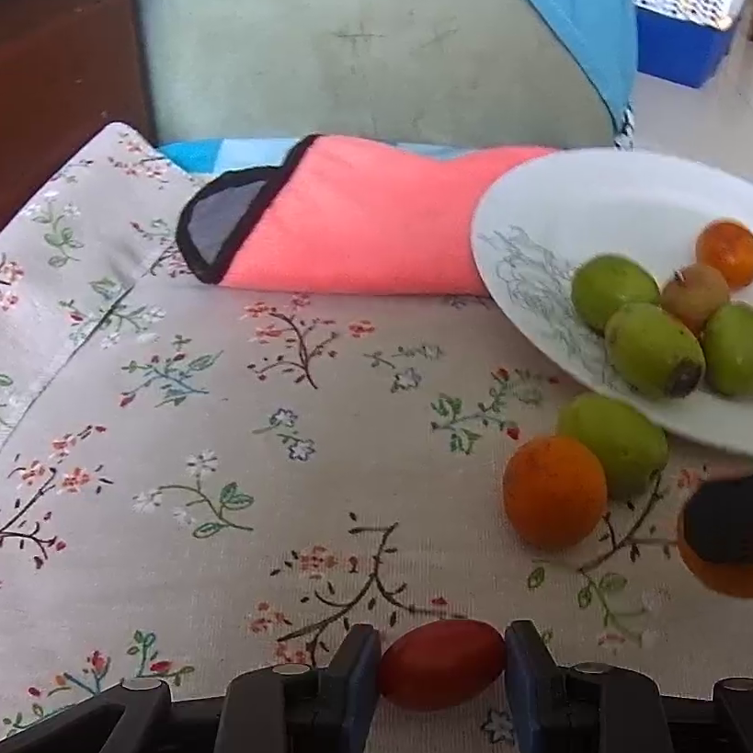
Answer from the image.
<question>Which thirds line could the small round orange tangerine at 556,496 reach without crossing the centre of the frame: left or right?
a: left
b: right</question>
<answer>b</answer>
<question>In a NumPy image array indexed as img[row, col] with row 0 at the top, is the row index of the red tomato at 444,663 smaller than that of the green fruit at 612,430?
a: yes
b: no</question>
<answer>b</answer>
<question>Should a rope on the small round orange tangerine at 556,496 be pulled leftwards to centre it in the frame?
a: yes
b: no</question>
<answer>a</answer>
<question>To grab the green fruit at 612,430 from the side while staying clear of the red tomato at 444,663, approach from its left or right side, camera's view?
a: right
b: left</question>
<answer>a</answer>
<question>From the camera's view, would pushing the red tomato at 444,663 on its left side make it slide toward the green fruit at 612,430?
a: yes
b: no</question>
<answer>a</answer>
